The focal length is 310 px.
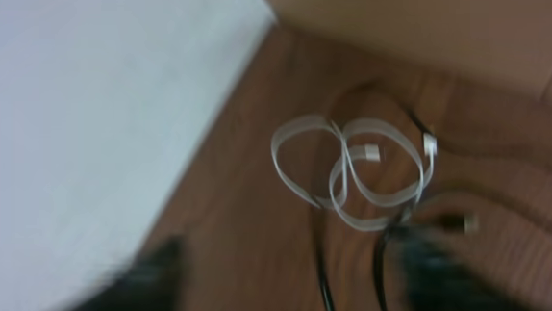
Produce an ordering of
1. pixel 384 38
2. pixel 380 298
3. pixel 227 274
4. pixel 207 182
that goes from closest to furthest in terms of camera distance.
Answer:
pixel 380 298 → pixel 384 38 → pixel 227 274 → pixel 207 182

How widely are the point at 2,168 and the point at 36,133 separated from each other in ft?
0.172

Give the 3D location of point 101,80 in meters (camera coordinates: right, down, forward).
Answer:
(-0.223, -0.096, 0.399)

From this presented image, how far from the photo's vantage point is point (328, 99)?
45.4 centimetres

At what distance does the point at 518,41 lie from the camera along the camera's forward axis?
0.934 feet

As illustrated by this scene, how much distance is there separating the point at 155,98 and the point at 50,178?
0.171 meters

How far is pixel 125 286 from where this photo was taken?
6.7cm

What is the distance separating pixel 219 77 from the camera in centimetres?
53.0

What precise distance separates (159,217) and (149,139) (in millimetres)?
156

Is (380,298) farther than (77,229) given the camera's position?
No

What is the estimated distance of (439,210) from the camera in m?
0.347

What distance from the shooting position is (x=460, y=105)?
14.28 inches

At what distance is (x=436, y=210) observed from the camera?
348 mm

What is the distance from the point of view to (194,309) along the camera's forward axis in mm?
478

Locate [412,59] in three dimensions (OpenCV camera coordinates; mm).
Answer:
(181, -128, 406)

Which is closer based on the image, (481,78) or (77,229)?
(481,78)

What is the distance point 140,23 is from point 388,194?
38.2cm
